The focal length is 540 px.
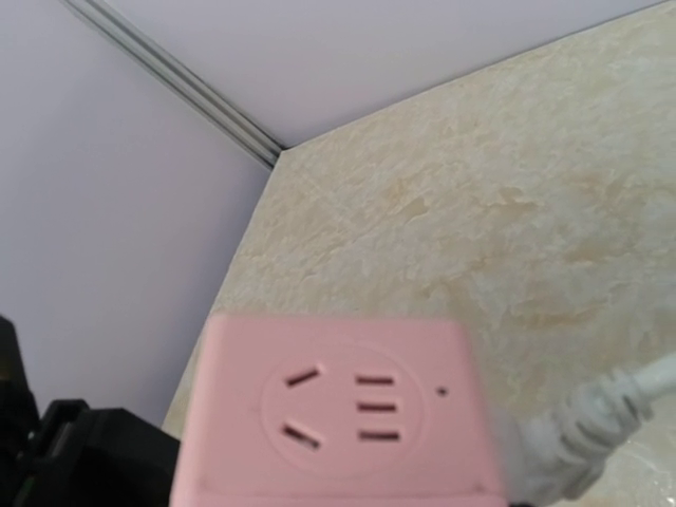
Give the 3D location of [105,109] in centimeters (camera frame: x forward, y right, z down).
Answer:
(72.5, -32.7, -20.8)

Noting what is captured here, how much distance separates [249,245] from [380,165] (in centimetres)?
23.8

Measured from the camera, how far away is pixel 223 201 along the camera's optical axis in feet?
2.755

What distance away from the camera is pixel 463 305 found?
434 mm

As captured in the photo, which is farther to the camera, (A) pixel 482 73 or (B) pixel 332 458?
(A) pixel 482 73

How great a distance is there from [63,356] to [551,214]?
0.592 metres

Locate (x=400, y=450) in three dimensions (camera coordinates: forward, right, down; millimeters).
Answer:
(96, 13, 36)

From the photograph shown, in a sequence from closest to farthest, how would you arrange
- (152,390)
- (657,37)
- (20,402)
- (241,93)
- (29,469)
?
1. (20,402)
2. (29,469)
3. (657,37)
4. (152,390)
5. (241,93)

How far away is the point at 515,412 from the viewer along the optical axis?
34.9 centimetres

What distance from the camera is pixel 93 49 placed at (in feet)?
2.365

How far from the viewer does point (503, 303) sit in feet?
1.332

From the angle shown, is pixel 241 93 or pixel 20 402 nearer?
pixel 20 402

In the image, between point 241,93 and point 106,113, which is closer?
point 106,113

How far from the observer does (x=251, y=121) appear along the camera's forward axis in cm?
86.2

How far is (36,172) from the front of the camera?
25.57 inches

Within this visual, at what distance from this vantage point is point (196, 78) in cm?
80.6

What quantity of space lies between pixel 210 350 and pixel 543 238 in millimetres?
357

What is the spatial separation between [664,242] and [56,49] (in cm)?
76.3

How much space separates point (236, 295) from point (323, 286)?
178 millimetres

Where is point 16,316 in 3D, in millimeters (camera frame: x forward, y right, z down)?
(610, -393, 77)

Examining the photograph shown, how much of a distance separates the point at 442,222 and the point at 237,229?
429 mm

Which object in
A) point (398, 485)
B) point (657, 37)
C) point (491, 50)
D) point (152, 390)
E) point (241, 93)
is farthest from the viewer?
point (241, 93)

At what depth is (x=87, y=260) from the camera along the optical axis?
68.2 centimetres
